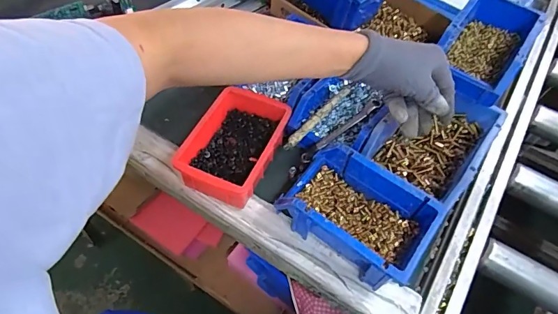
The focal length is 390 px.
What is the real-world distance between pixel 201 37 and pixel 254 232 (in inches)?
9.33

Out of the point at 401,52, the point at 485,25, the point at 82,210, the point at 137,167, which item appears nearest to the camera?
the point at 82,210

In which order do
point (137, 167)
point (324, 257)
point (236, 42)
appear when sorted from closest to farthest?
1. point (236, 42)
2. point (324, 257)
3. point (137, 167)

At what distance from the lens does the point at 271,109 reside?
0.527m

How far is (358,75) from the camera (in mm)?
405

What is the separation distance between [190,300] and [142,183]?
1.502 ft

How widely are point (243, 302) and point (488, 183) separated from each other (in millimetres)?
498

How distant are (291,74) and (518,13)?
15.76 inches

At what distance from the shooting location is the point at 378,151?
51.5 centimetres

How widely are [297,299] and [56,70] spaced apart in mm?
493

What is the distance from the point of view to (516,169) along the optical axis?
60.4 cm

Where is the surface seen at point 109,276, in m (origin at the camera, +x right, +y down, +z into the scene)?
(-0.505, 0.357, 1.171)

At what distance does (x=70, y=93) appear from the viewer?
0.224m

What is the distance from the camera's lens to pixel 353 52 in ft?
1.268

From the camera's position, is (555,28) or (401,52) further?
(555,28)

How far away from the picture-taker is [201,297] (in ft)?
3.848

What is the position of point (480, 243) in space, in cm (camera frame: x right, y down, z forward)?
(26.4, 11.3, 51.3)

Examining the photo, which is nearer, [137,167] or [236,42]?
[236,42]

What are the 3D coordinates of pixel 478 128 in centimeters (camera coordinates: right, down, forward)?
(26.9, -3.8, 52.7)

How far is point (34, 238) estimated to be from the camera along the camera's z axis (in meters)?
0.197

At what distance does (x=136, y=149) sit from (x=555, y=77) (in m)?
0.771

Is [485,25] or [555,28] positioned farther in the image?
[555,28]

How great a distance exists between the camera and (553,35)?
77.2 centimetres
